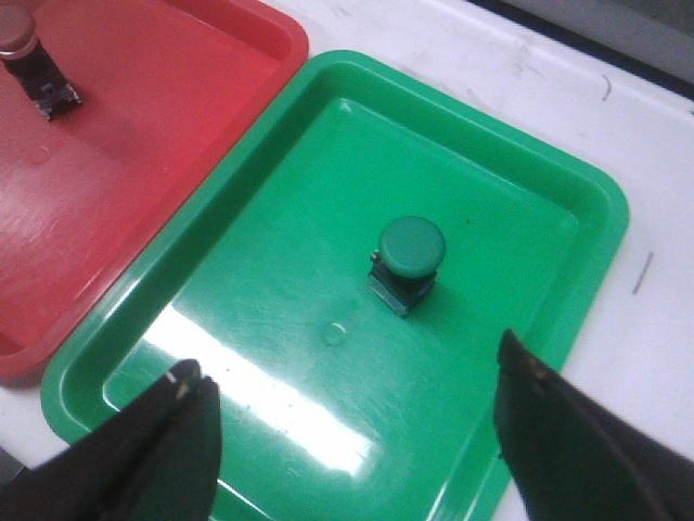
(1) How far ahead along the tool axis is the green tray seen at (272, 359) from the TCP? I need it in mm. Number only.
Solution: 198
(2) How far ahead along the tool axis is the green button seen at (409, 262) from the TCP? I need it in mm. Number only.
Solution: 174
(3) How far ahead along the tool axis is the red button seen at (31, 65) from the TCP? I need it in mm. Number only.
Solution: 291
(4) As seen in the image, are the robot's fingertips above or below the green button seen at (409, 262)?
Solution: Below.
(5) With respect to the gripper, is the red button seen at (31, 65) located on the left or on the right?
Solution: left
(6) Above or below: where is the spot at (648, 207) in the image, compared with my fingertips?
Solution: Above.
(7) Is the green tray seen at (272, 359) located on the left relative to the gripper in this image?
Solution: Yes.
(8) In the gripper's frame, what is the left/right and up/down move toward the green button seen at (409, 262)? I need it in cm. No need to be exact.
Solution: right: 3; down: 4
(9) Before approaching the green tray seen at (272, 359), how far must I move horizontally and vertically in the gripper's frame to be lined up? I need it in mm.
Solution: left: 50; down: 117
